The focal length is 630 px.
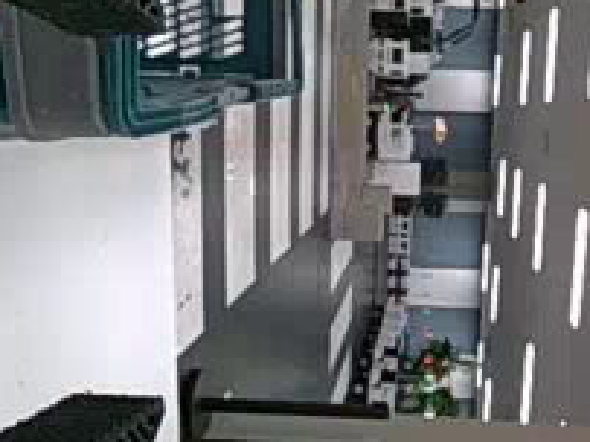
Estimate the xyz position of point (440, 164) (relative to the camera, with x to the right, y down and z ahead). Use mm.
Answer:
(2408, -940, 10171)

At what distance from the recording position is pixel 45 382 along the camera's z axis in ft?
1.598

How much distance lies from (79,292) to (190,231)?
7.664 feet

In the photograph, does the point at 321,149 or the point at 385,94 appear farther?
the point at 385,94

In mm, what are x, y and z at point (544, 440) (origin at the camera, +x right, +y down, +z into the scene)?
(1186, 1048, 2853)

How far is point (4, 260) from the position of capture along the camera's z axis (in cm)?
43.5

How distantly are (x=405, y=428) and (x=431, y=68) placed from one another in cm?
740.4

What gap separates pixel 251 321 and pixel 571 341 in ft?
13.324

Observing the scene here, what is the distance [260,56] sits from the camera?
492 millimetres

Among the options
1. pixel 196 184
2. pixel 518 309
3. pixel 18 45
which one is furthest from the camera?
pixel 518 309

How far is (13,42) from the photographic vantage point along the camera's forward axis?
0.224m

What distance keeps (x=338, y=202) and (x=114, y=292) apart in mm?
6328

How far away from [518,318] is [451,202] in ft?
7.429

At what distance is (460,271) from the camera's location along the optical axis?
10121 millimetres

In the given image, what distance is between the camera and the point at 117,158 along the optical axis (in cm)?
57.5

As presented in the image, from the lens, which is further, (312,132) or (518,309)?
(518,309)

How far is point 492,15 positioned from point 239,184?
8.057m

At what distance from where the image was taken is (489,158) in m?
10.018

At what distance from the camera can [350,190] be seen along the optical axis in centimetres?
723.1

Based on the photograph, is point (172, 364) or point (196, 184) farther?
point (196, 184)

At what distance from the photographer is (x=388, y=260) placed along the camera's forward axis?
10434 millimetres

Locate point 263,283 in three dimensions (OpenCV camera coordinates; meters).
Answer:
(-0.182, 0.393, 4.073)

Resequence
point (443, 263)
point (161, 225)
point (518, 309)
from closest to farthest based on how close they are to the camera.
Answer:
point (161, 225)
point (518, 309)
point (443, 263)
